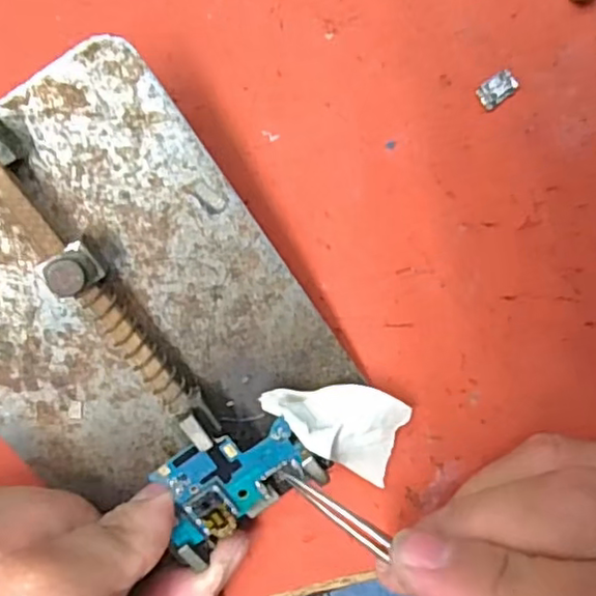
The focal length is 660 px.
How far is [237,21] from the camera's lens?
0.18 meters

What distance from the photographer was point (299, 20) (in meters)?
0.18

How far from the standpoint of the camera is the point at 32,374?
0.16 meters

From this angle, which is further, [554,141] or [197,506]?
[554,141]

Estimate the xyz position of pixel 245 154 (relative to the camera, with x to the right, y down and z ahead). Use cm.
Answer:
(-1.4, -3.9, 18.0)

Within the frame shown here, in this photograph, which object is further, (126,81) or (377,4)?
(377,4)

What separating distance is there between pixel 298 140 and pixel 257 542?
0.364ft

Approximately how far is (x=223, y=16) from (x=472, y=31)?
6.8 cm

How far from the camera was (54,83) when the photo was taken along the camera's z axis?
0.14m

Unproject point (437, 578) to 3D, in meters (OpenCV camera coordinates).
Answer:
(0.028, 0.056, 0.132)

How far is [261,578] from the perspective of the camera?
184 mm

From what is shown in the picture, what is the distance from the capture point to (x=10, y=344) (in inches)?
6.12

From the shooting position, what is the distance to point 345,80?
0.593 ft

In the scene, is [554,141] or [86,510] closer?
[86,510]

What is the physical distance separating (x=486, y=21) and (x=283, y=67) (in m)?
0.06

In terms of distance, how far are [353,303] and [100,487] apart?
0.269ft

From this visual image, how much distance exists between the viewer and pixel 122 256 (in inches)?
6.13

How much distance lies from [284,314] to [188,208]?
0.117 feet

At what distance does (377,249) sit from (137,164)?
0.07m

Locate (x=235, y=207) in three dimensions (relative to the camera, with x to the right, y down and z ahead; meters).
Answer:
(-0.015, -0.022, 0.159)

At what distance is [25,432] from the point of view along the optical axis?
0.16 metres
